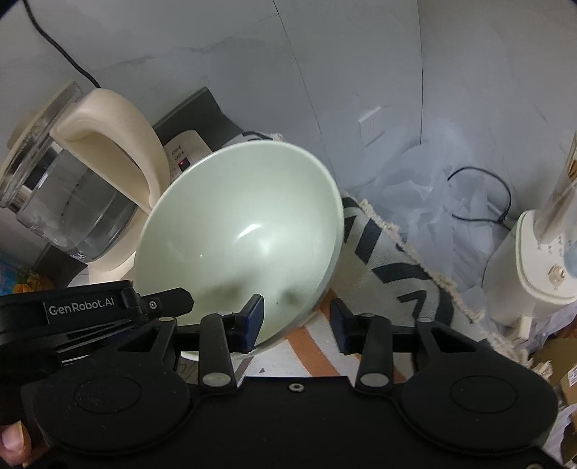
The marble-look wall near (324, 72) is farther from the camera than pixel (384, 305) by 10.9 inches.
The distance from the camera to pixel (468, 46) is 15.7 inches.
Pixel (197, 211) appears at a camera distance of 8.1 inches.
Pixel (294, 324) sits 4.8 inches from the camera.
The camera is separated from pixel (88, 278) by 11.4 inches.
The straight-line distance between pixel (468, 46) and pixel (88, 278) is 33.4 inches.
The real-world distance between the marble-look wall near (324, 72) and pixel (136, 233) is approximately 17.2 inches.
